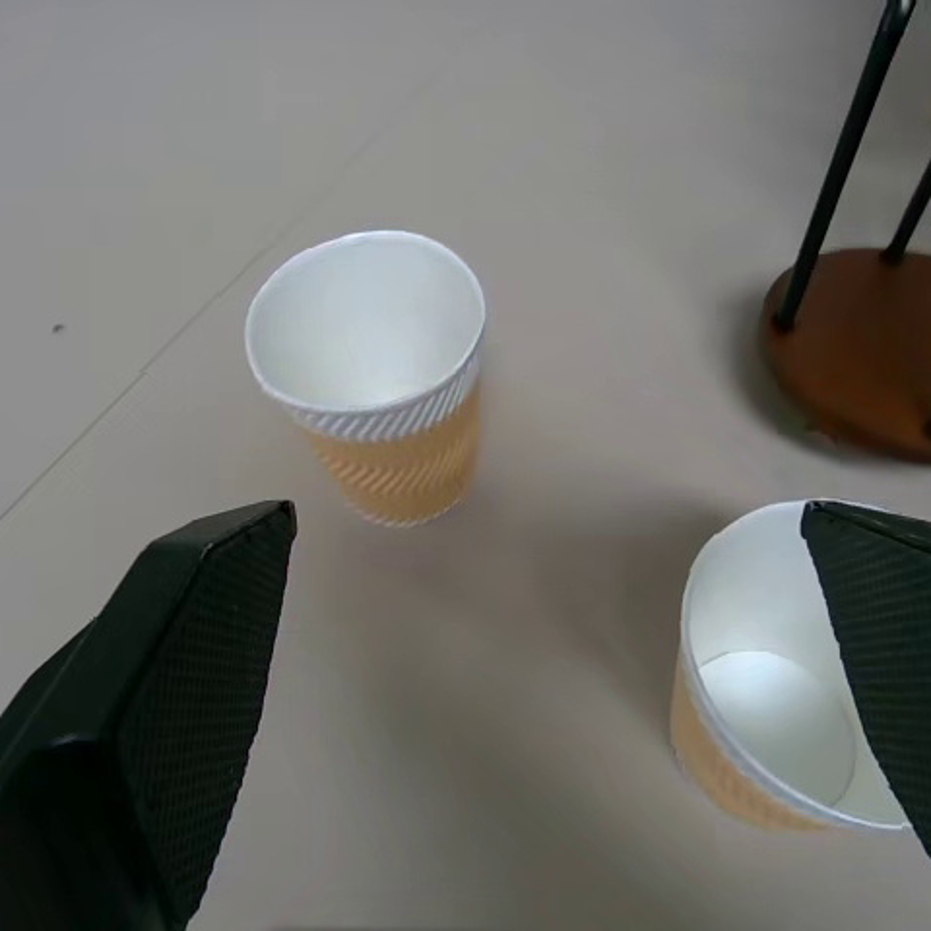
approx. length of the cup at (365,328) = 9.5 cm
